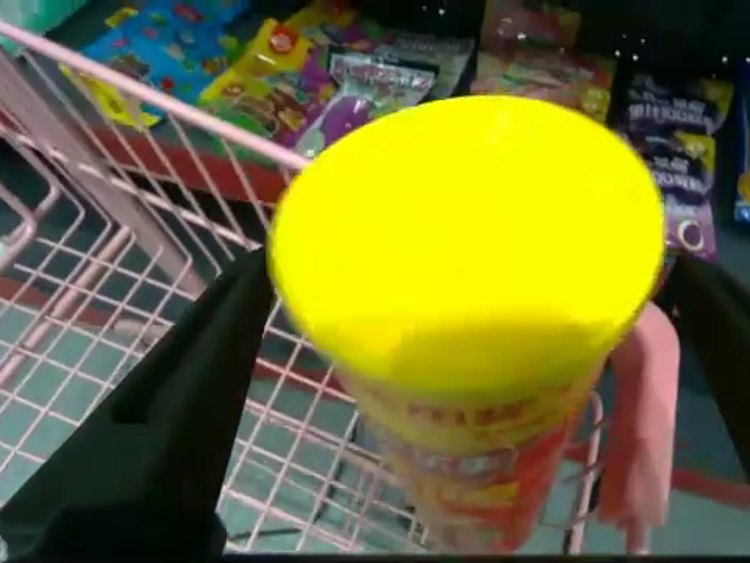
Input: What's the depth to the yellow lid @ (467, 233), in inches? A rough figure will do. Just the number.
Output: 4
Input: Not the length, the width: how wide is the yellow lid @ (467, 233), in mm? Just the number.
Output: 72
